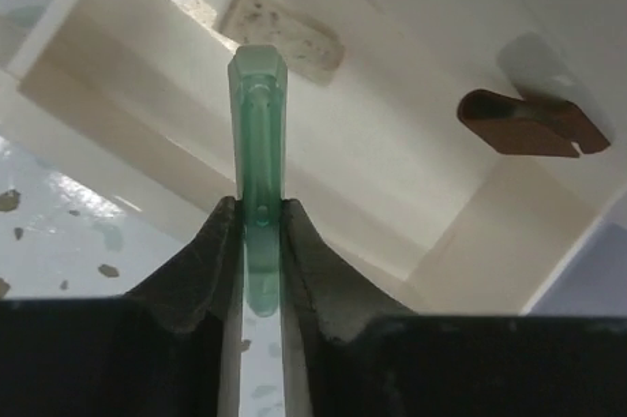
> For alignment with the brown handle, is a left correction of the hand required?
no
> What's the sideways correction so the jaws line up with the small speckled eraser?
0.7 centimeters right
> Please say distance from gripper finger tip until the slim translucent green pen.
3.6 centimeters
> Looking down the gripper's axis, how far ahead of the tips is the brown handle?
1.3 centimeters
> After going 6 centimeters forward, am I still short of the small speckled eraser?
yes
